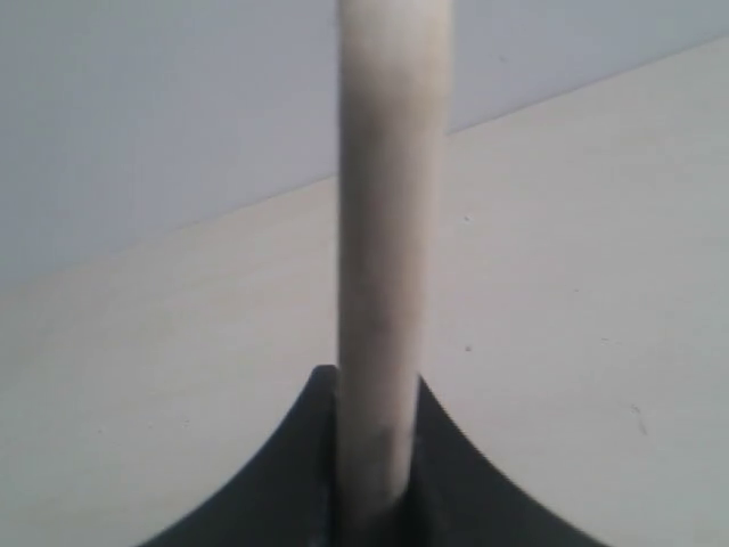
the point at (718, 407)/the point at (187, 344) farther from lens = The point at (187, 344)
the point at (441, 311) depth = 12.1 inches
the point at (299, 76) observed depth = 17.2 inches
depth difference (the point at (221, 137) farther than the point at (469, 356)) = 7.7 inches
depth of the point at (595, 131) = 15.3 inches
